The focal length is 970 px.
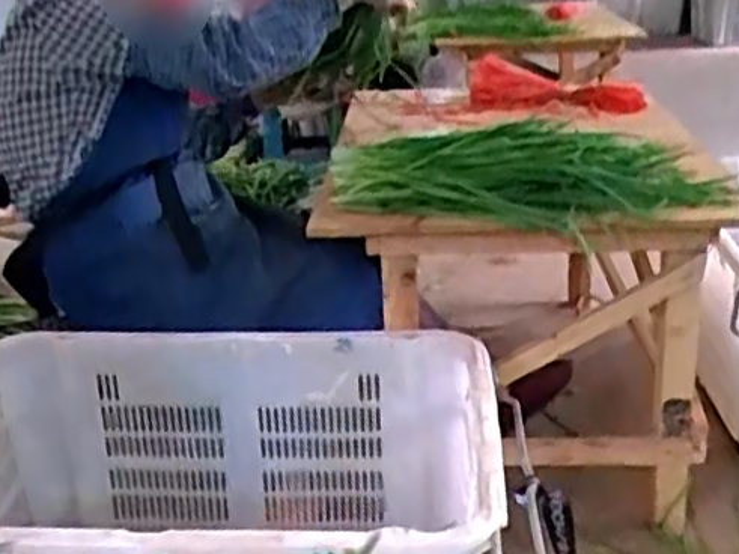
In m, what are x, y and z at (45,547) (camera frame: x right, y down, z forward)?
(-0.301, 0.251, 0.906)

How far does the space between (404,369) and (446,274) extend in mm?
1179

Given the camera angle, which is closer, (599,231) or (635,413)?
(599,231)

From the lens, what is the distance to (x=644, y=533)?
1.538 meters

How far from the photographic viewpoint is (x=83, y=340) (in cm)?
135.3

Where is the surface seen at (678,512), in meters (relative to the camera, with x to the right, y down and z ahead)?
(0.484, 0.370, 1.526)

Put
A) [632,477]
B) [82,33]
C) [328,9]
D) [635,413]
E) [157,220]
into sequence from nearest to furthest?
[82,33] < [157,220] < [632,477] < [328,9] < [635,413]

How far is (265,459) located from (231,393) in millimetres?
120

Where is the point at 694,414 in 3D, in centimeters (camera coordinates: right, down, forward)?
(48.0, 20.3, 143.4)

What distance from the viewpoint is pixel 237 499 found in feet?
4.753

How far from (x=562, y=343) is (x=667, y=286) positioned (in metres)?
0.169

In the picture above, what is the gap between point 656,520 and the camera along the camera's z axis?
153.1 centimetres

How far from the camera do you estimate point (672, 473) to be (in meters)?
1.485

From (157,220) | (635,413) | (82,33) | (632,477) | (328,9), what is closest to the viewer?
(82,33)

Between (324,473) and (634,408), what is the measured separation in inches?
33.23

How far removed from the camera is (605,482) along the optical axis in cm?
149.7

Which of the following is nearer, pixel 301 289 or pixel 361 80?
pixel 301 289

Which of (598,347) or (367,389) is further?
(598,347)

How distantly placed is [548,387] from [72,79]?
88.4cm

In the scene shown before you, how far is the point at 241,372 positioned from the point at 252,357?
0.028 meters

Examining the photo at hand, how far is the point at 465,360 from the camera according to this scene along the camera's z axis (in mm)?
1368

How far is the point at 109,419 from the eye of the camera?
1381 millimetres

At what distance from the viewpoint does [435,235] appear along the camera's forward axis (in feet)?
4.448
